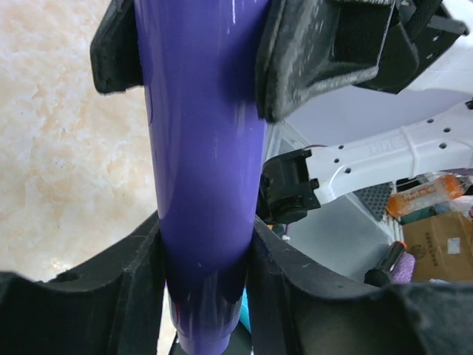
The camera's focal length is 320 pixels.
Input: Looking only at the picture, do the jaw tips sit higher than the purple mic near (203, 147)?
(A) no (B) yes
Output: (A)
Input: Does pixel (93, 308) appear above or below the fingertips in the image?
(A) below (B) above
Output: (A)
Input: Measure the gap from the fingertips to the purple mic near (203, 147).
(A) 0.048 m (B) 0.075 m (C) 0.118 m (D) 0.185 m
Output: (B)
